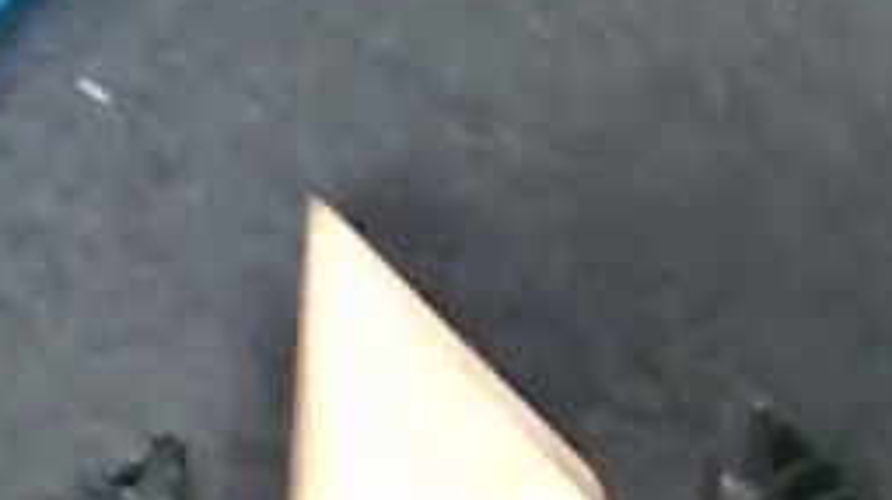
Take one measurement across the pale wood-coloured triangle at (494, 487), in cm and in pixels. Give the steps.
True size ≈ 2.5 cm
Edges: (291, 474), (605, 495)
Apparent size = √((605 - 291)² + (495 - 474)²) = 315 px
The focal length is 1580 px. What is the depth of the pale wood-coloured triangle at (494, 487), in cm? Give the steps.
Distance = focal length × true size / apparent size = 1580 × 2.5 / 315 = 12.5 cm
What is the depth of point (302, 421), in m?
0.12
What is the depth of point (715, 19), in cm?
11.9
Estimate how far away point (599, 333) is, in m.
0.13
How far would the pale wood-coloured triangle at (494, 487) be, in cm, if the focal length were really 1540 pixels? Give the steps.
Distance = focal length × true size / apparent size = 1540 × 2.5 / 315 = 12.2 cm
